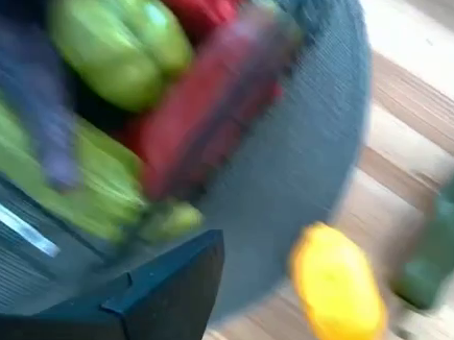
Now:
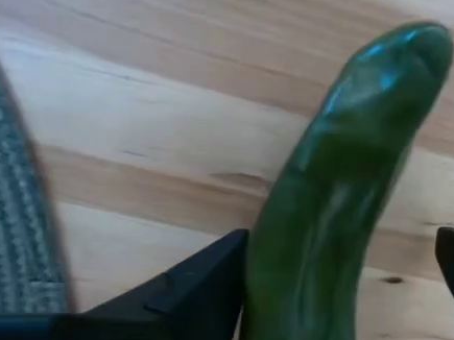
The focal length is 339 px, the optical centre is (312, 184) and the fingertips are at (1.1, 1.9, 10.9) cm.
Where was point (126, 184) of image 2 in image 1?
[380, 165]
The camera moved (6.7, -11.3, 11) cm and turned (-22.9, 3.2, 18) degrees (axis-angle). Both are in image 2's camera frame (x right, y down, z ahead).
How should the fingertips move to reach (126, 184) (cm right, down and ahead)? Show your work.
In image 1: (380, 165)
Lens distortion: small
Corrected for the turn = (380, 165) rotated by (22.9, -3.2, -18) degrees = (334, 1)
Parallax in x = 334 − 126 = 208 px
Pixels from centre = 334 − 312 = 22 px
Depth = (focal length × move right − pixels from centre × move ahead) / parallax = (339 × 6.7 − 22 × 11) / 208 = (2271.3 − 242) / 208 = 2029.3 / 208 = 9.8 cm
Right of the camera = (x − centre x) × depth / focal length = (126 − 312) × 9.8 / 339 = -5.4 cm
Down from the camera = (y − centre y) × depth / focal length = (184 − 184) × 9.8 / 339 = 0.0 cm
Offset = (right, down, depth) − fingertips = (-5.4, 0.0, 9.8) − (1.1, 1.9, 10.9) = (-6.5, -1.9, -1.1) cm
Between the fingers? no
